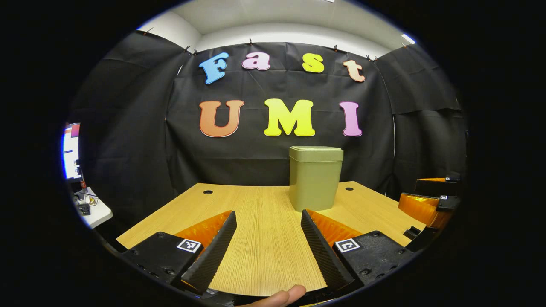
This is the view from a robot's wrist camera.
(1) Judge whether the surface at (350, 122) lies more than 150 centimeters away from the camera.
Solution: No.
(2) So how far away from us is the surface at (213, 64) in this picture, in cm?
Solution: 79.0 centimeters.
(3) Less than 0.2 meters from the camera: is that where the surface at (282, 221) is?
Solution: No.
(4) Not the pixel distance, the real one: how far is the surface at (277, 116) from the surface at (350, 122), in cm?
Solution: 52.4 centimeters.
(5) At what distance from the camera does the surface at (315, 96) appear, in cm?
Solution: 85.6 centimeters.
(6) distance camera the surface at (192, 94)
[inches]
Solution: 30.3 inches.
